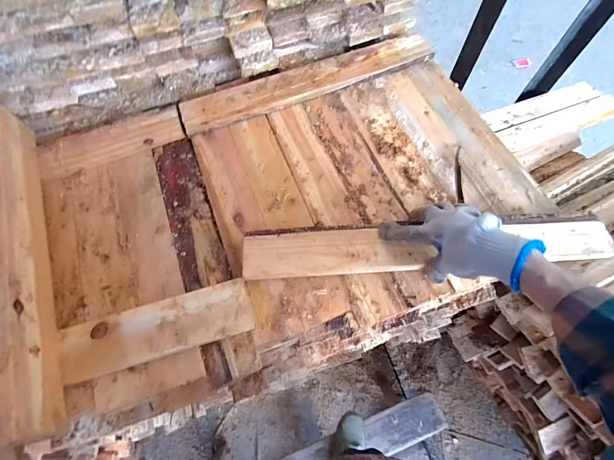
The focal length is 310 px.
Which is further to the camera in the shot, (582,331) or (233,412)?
(233,412)

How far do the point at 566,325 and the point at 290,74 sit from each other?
22.50 inches

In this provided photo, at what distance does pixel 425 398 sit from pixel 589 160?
0.942m

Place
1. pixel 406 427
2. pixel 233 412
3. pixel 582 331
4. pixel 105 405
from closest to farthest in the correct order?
pixel 582 331, pixel 105 405, pixel 406 427, pixel 233 412

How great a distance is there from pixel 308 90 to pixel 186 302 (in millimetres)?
433

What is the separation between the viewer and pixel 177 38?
528 mm

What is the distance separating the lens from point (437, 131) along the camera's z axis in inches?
21.91

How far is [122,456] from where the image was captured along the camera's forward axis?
114.9 cm

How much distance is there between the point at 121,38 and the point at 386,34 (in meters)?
0.484

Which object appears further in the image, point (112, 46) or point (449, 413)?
point (449, 413)

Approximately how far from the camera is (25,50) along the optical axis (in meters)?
0.462

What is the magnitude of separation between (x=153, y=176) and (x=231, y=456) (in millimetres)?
1360

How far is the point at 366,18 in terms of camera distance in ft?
1.986

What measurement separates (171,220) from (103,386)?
0.248 m

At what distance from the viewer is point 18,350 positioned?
354 mm

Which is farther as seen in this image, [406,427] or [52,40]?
[406,427]

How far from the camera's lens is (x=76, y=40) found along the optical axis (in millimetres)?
478

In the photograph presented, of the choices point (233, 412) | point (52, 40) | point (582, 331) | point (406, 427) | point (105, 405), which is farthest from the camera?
point (233, 412)

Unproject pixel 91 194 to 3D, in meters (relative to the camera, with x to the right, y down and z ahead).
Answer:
(-0.367, -0.060, 0.532)

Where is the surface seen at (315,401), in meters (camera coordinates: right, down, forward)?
(0.038, 0.803, 1.460)

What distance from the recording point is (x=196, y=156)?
55.9 centimetres

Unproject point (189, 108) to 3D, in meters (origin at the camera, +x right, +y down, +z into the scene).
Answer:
(-0.218, -0.226, 0.580)

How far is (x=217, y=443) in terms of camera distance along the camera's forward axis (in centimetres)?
143.7
